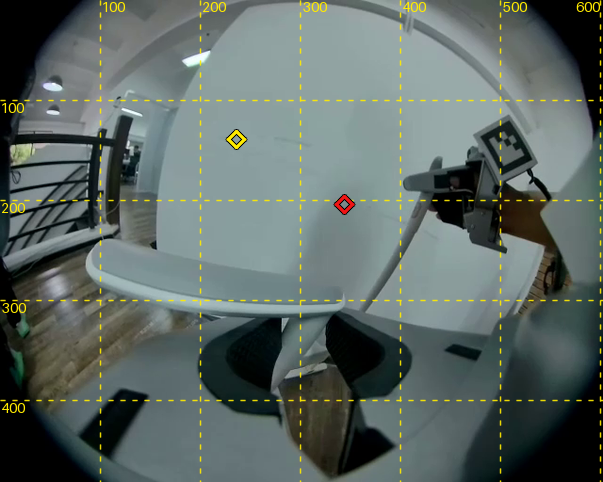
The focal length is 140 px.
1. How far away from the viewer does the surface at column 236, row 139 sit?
0.46 m.
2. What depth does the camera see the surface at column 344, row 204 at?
0.49 m.
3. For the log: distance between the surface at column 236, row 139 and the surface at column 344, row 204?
0.49 m.
